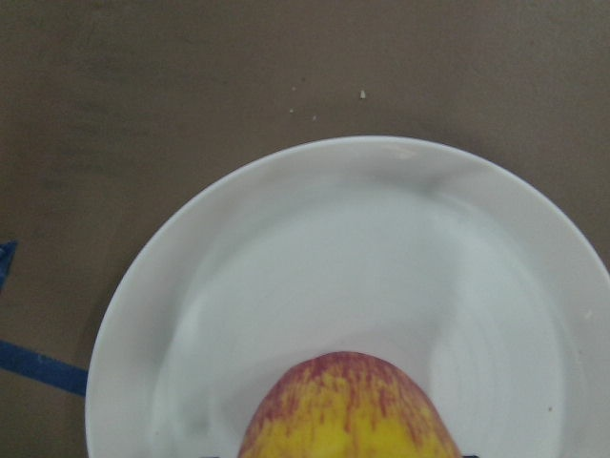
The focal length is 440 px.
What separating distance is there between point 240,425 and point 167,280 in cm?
6.0

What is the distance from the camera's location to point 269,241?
0.515ft

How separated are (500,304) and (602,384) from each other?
1.81 inches

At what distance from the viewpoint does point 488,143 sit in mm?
163

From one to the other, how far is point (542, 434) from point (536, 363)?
0.03m

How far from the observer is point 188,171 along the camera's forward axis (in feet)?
0.52

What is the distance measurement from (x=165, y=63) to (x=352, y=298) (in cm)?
10.6

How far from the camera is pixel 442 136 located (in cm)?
16.2

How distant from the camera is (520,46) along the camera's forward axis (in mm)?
161

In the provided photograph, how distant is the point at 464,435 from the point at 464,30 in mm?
149

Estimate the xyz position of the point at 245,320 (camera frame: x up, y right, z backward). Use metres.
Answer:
(-0.032, -0.022, -0.159)

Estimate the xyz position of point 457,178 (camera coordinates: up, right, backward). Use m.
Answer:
(0.018, 0.052, -0.152)

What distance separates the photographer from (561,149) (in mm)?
164

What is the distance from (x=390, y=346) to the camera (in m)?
0.16

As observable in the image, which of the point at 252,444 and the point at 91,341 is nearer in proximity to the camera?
the point at 252,444

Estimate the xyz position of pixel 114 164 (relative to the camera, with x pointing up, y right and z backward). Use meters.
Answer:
(0.024, -0.067, -0.157)

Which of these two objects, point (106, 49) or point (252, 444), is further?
point (106, 49)

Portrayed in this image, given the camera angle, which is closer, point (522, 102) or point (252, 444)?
point (252, 444)

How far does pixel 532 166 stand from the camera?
0.16m

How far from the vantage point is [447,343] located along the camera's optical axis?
0.16 m

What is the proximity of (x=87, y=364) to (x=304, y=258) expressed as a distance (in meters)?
0.09
